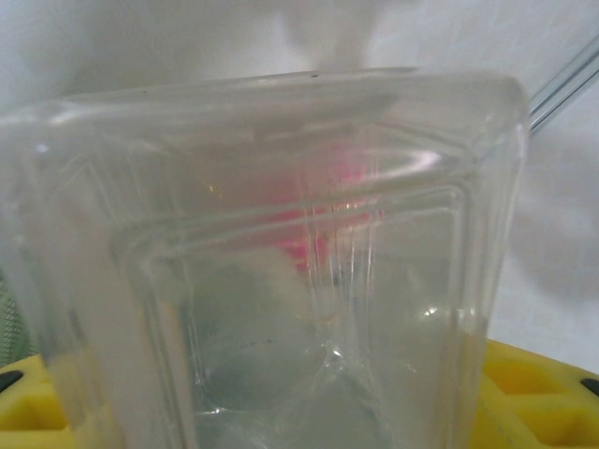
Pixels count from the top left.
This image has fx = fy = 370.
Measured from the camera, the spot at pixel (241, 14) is 284 mm away.
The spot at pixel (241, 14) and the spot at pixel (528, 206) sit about 511 mm from each other.
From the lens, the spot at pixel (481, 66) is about 443 mm away.
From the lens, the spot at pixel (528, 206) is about 567 mm away.
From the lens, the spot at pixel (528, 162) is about 569 mm away.
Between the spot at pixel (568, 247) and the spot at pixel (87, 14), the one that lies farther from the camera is the spot at pixel (568, 247).
